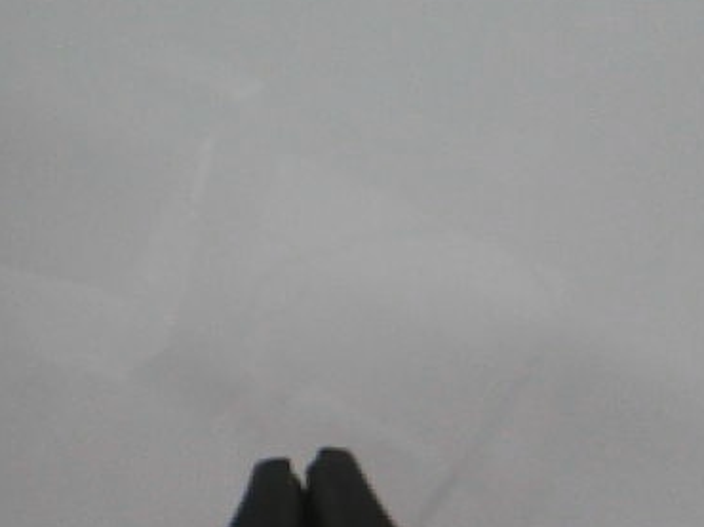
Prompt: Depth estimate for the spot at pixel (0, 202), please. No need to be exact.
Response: Maybe 12 inches.

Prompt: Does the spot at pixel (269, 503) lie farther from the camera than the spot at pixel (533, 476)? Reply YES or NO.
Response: NO

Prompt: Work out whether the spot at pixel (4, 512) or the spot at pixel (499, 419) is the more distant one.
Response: The spot at pixel (4, 512) is the more distant one.

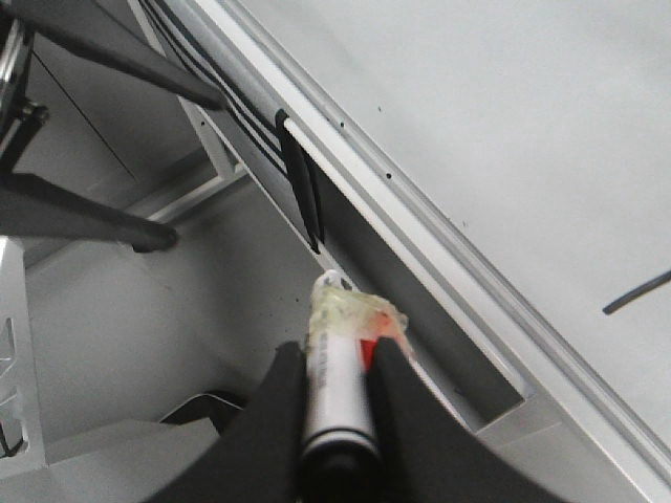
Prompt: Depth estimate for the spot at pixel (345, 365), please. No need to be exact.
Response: Maybe 4 inches.

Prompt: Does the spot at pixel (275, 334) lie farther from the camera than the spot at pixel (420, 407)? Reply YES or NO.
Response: YES

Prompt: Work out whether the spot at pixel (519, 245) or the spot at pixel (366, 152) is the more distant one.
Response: The spot at pixel (366, 152) is the more distant one.

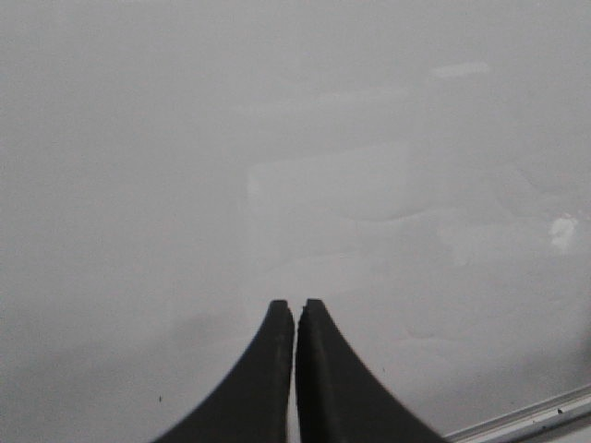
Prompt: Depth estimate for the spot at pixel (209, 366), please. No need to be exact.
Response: Maybe 8 inches.

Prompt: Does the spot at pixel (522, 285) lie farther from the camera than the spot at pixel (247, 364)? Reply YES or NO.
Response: YES

